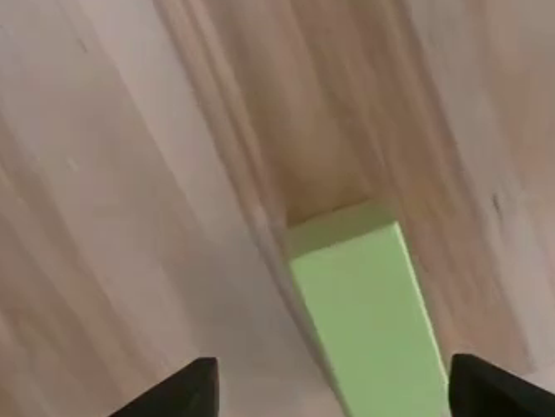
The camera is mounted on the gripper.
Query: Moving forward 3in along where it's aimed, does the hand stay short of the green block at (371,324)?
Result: No.
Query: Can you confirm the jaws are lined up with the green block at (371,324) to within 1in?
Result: Yes.
